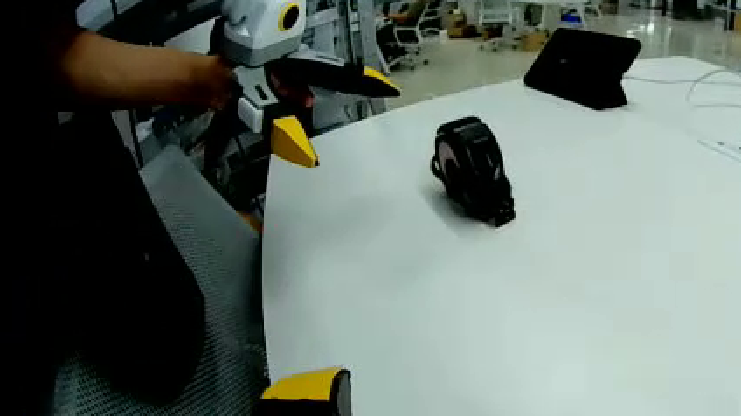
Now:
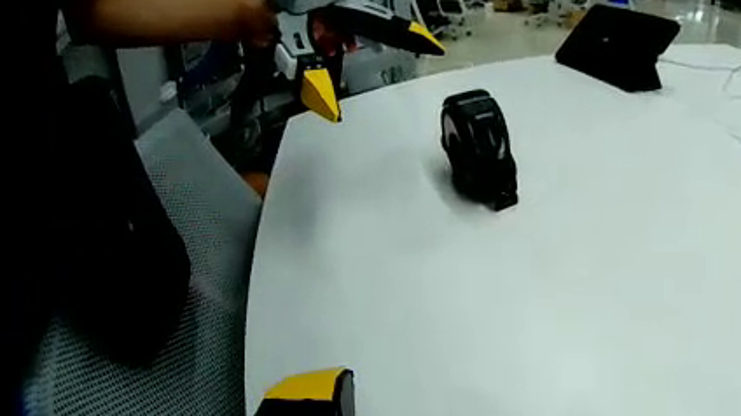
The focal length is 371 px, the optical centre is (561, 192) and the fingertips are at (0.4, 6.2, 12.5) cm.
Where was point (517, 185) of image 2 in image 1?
[513, 202]
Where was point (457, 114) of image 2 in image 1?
[454, 140]
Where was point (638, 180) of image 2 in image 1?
[620, 190]
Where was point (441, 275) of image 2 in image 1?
[440, 293]
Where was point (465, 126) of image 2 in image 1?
[463, 151]
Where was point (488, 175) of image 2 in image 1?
[484, 195]
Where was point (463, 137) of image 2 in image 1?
[462, 161]
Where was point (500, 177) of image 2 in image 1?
[496, 196]
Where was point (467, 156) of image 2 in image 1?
[465, 179]
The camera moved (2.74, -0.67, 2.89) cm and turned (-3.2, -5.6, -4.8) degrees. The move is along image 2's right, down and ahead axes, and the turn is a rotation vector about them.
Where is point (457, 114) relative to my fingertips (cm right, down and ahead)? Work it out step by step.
Match in image 1: (454, 140)
Lens distortion: small
With the camera's turn undone = (454, 140) rotated by (3.2, 5.6, 4.8) degrees = (497, 113)
Parallax in x = 497 − 457 = 40 px
Pixels from centre = 497 − 561 = -64 px
Depth = (focal length × move right − pixels from centre × move ahead) / parallax = (371 × 2.74 − (-64) × 2.89) / 40 = (1016.54 − (-184.96)) / 40 = 1201.5 / 40 = 30.0 cm
Right of the camera ≈ -8.9 cm
Down from the camera ≈ -6.6 cm
Offset = (right, down, depth) − fingertips = (-8.9, -6.6, 30.0) − (0.4, 6.2, 12.5) = (-9.3, -12.8, 17.5) cm
Between the fingers? no
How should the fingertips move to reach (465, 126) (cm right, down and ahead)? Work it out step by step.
Match in image 1: (463, 151)
Lens distortion: small
With the camera's turn undone = (463, 151) rotated by (3.2, 5.6, 4.8) degrees = (505, 124)
Parallax in x = 505 − 465 = 40 px
Pixels from centre = 505 − 561 = -56 px
Depth = (focal length × move right − pixels from centre × move ahead) / parallax = (371 × 2.74 − (-56) × 2.89) / 40 = (1016.54 − (-161.84)) / 40 = 1178.38 / 40 = 29.5 cm
Right of the camera ≈ -7.9 cm
Down from the camera ≈ -5.5 cm
Offset = (right, down, depth) − fingertips = (-7.9, -5.5, 29.5) − (0.4, 6.2, 12.5) = (-8.3, -11.7, 17.0) cm
Between the fingers? no
